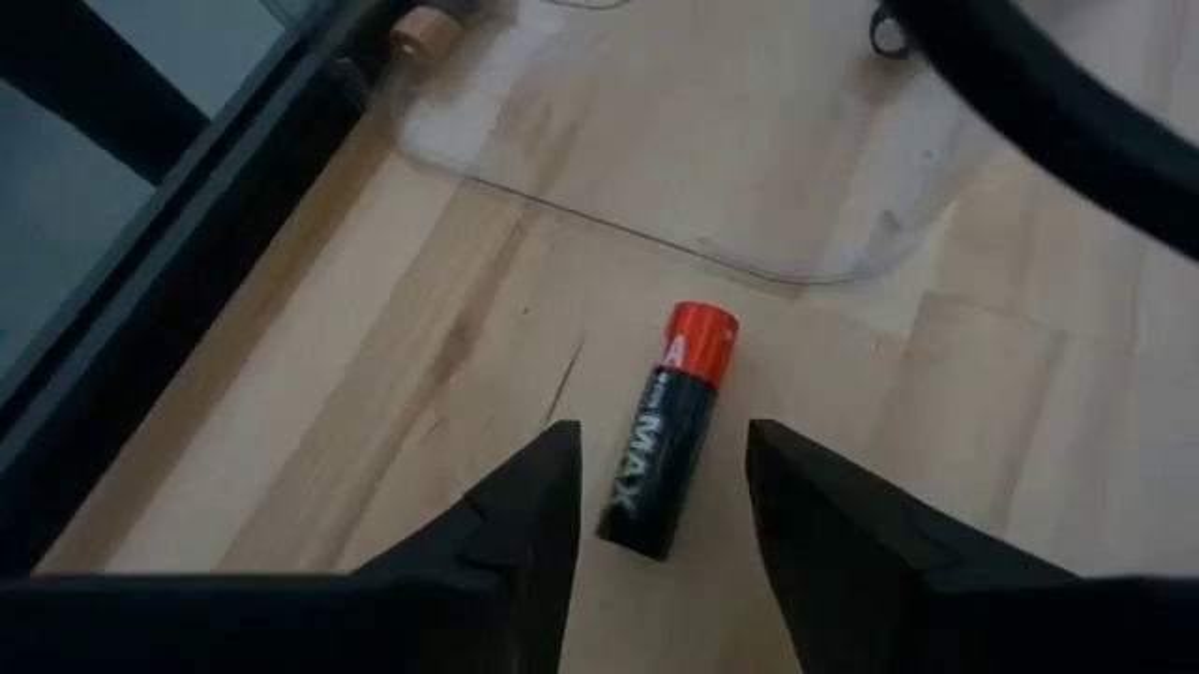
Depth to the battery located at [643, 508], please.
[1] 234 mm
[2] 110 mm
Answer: 2
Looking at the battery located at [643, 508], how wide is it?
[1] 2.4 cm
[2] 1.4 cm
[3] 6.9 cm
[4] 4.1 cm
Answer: 2
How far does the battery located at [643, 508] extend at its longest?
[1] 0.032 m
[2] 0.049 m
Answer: 2
